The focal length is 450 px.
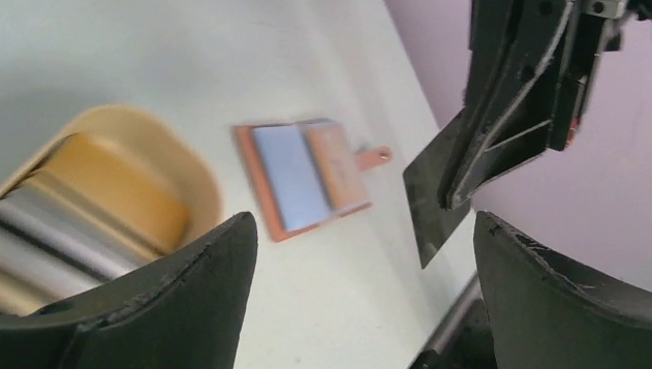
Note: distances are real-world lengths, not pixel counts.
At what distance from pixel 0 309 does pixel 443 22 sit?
0.761 metres

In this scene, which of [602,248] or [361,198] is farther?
[602,248]

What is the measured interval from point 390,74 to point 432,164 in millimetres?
476

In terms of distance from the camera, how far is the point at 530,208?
0.773 meters

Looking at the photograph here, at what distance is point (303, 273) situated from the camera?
15.67 inches

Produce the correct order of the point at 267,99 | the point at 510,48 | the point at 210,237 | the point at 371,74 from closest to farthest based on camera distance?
the point at 210,237
the point at 510,48
the point at 267,99
the point at 371,74

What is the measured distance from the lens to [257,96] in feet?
1.419

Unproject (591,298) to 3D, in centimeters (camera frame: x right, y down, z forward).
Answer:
(4.6, 2.0, 7.3)

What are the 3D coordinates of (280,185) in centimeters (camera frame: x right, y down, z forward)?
(-3.9, 0.1, 40.2)

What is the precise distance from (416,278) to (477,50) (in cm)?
36.3

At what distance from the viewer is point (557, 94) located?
9.39 inches

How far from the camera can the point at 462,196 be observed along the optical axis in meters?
0.241

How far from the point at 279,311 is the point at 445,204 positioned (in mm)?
184

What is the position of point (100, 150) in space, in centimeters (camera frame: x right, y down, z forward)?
(-13.5, -2.1, 28.1)

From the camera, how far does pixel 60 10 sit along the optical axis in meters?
0.308

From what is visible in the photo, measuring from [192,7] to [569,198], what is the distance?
26.03 inches

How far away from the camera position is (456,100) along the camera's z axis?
800 mm

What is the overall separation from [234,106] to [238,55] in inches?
2.45

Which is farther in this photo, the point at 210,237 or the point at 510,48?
the point at 510,48

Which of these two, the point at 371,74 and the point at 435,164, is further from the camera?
the point at 371,74

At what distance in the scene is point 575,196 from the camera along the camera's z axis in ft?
2.392

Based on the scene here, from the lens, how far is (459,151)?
237 mm

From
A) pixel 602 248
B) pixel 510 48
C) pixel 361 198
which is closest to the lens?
pixel 510 48
